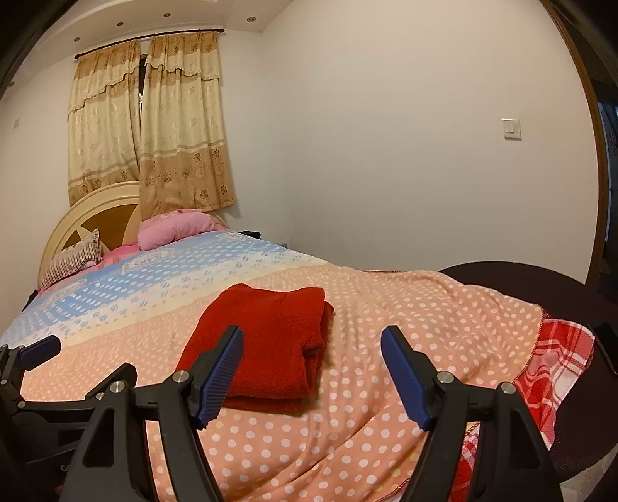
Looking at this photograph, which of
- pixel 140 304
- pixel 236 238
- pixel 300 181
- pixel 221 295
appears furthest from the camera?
pixel 300 181

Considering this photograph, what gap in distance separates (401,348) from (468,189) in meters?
1.122

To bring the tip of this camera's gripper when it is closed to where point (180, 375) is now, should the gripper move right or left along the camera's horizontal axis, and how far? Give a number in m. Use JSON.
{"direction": "left", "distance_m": 0.047}

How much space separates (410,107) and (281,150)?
128.8 cm

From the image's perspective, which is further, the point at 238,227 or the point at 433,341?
the point at 238,227

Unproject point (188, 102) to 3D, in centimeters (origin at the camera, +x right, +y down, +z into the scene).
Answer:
(-105.9, -140.1, 149.4)

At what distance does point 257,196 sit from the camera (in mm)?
2110

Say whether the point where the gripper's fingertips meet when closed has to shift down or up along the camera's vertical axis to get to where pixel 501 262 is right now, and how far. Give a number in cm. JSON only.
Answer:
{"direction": "up", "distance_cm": 4.4}

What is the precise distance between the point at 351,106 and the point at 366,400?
1.503 meters

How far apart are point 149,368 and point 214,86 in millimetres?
2273

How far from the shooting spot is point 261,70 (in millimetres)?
1752

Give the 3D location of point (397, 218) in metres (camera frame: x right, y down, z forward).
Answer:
(0.491, -0.268, 1.284)

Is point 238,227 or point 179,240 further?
point 238,227

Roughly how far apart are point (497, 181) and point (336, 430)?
3.605 feet

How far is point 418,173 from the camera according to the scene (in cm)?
106.4

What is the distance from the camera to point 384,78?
3.137ft

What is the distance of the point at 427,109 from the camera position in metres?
0.873

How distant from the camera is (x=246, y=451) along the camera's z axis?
19.2 centimetres

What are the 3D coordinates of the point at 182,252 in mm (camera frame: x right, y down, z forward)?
(-615, -62, 1022)

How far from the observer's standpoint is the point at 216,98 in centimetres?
161.0

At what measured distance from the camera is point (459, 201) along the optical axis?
946 mm

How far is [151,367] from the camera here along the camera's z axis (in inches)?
11.97

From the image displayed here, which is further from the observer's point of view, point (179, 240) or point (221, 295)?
point (179, 240)

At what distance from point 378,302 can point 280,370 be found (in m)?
0.250

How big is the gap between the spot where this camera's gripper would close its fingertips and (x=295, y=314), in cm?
20.8

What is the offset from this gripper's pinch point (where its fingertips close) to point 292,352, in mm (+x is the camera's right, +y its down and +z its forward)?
(-22, 63, 131)

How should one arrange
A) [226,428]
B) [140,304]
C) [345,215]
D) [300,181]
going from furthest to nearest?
[300,181] > [345,215] > [140,304] > [226,428]
